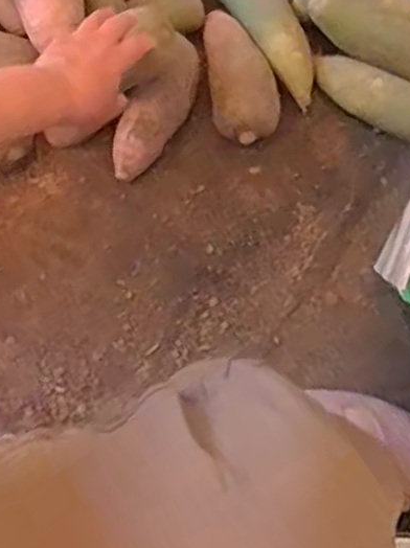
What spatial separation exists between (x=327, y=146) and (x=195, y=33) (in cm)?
20.6

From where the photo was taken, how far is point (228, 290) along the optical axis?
74.8cm

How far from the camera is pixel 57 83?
0.488 m

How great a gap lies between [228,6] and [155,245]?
29.4 centimetres

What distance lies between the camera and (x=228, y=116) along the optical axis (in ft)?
2.416

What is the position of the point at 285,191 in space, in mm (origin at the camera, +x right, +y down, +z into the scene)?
(88, -92, 770)

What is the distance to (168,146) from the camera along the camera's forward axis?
30.79 inches

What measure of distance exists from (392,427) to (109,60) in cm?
41.3

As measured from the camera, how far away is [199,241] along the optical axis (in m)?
0.761

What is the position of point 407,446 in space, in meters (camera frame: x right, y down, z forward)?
(0.178, 0.146, 0.658)

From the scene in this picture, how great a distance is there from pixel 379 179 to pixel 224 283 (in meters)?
0.206

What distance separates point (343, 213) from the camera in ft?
2.514

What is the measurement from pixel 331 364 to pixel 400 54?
335mm

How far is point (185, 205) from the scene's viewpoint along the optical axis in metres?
0.770

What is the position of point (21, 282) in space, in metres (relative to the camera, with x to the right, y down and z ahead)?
(-0.197, 0.007, 0.758)

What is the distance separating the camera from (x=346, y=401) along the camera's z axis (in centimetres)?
69.3

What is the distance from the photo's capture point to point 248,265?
0.754 meters

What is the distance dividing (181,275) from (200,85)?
0.223 meters
